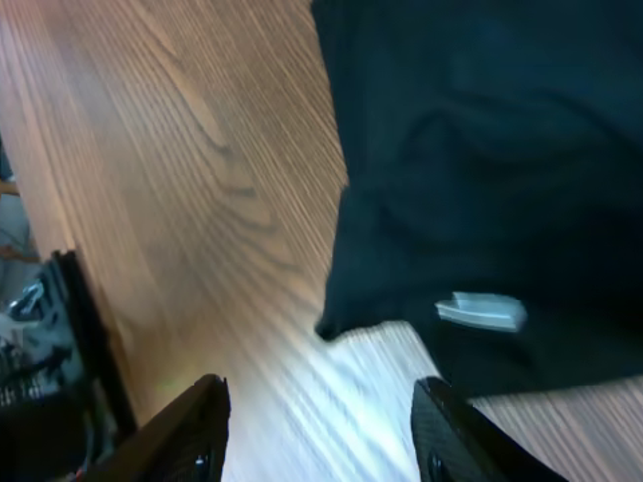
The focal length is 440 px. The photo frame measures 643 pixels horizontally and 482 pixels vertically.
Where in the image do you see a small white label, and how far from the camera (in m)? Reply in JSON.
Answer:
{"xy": [480, 311], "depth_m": 0.204}

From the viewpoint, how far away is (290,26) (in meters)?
0.27

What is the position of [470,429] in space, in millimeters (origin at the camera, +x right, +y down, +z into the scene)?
(23, 29, 68)

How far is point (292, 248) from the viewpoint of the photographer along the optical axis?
267 millimetres

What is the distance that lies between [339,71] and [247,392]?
209mm

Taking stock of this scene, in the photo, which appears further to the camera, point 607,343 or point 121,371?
point 121,371

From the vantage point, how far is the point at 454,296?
0.21 m

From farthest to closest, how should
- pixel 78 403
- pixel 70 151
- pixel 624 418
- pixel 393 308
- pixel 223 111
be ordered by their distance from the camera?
pixel 70 151 → pixel 78 403 → pixel 223 111 → pixel 393 308 → pixel 624 418

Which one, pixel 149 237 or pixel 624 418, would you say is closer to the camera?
pixel 624 418

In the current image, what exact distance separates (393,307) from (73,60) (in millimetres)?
396

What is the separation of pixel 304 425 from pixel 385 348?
2.90 inches

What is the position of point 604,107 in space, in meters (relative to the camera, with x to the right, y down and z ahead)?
(0.118, -0.056, 0.181)

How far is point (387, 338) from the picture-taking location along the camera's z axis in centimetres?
23.1

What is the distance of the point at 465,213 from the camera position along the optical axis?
0.21m

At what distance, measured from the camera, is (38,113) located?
0.45 meters

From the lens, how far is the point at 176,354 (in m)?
0.32

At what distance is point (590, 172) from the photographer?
0.18 m

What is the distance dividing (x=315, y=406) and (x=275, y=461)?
0.164 ft
